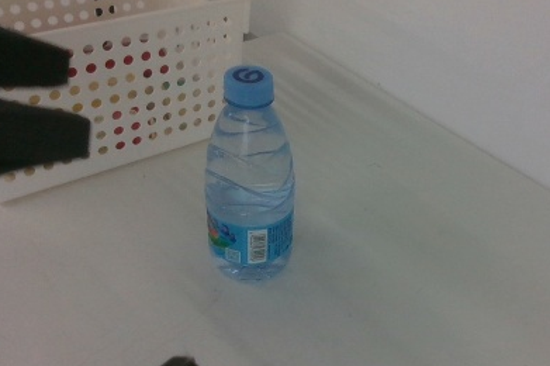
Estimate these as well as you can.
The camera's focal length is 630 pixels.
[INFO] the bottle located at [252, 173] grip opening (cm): 6.0
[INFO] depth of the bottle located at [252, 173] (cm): 42.9
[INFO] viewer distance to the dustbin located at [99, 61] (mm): 504
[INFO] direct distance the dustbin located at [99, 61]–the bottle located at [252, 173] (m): 0.180
